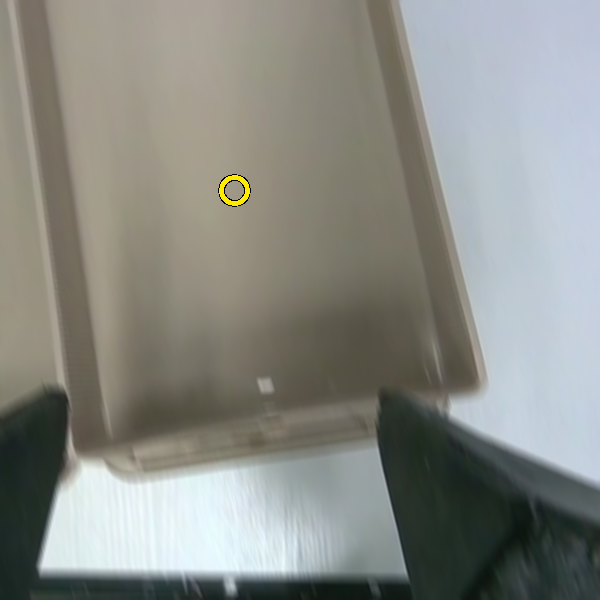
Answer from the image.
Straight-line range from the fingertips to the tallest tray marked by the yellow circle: 16 centimeters.
